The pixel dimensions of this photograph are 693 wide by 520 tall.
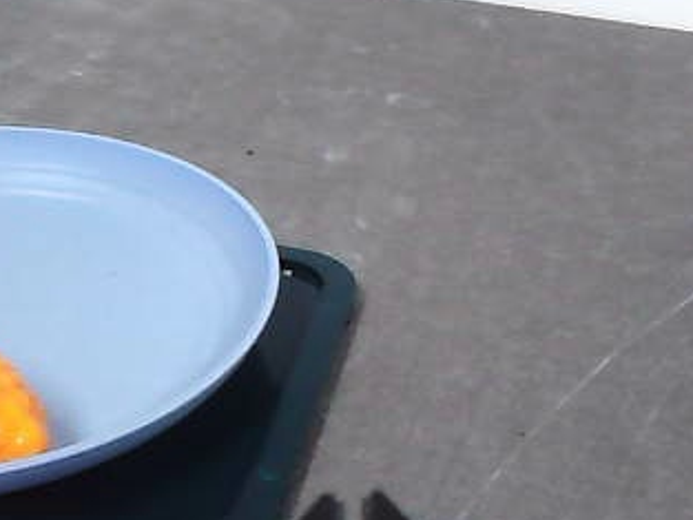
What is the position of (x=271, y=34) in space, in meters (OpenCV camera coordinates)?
(-0.046, -0.138, 0.612)

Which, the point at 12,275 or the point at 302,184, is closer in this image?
the point at 12,275

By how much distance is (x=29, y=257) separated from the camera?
1.192ft

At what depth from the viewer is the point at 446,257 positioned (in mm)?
408

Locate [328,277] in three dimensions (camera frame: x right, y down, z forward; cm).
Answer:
(-0.7, 0.7, 37.3)

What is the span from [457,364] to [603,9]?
0.428 metres

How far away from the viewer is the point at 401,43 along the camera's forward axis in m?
0.618

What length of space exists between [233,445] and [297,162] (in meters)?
0.200

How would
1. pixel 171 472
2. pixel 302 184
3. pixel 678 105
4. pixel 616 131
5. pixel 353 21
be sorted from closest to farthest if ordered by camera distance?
pixel 171 472 < pixel 302 184 < pixel 616 131 < pixel 678 105 < pixel 353 21

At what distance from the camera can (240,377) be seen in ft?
1.069

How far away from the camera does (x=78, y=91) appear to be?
1.681 feet

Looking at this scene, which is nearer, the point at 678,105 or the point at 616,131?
the point at 616,131

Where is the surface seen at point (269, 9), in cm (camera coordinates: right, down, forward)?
(-5.0, -16.1, 64.8)

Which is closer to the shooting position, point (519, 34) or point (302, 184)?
point (302, 184)

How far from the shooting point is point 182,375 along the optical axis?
1.020 feet

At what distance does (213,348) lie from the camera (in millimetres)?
316

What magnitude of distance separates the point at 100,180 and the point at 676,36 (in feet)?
1.466

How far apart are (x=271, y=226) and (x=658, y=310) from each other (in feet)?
0.522

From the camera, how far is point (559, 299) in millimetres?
388

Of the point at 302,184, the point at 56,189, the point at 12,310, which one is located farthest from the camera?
the point at 302,184

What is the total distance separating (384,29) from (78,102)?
22.0cm

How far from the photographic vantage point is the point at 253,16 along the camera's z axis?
63.7 centimetres

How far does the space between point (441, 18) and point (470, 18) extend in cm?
2.1
